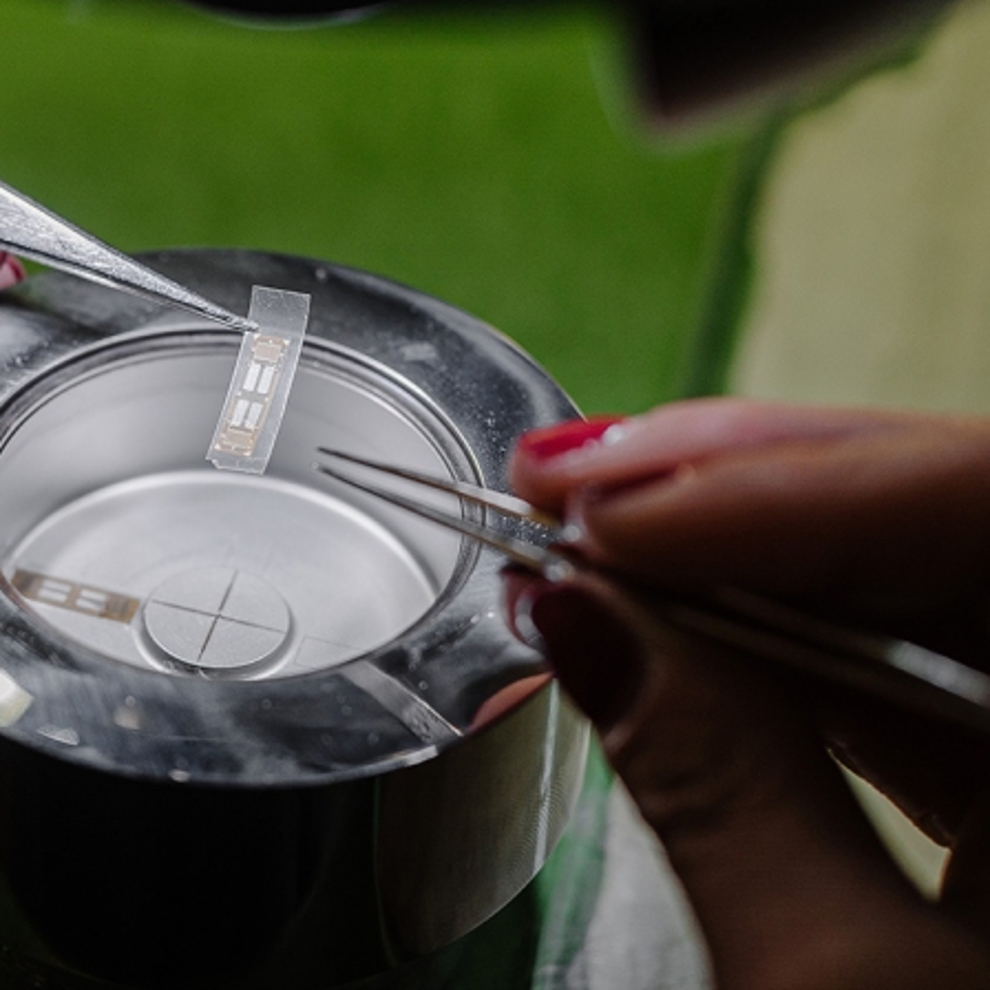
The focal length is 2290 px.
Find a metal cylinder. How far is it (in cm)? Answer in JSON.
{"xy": [191, 670], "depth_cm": 24.0}
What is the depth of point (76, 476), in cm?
26.5
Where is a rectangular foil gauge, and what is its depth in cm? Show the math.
Position in the image: (261, 381)
Endpoints: (235, 469), (288, 290)
Span in the image = sqrt((288 - 235)^2 + (469 - 290)^2) = 187 px
Real span ≈ 2.0 cm
Depth = focal length * real span / span in the image = 2290 * 2.0 / 187 = 24.5 cm
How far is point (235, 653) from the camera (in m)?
0.24
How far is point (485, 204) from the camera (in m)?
0.35
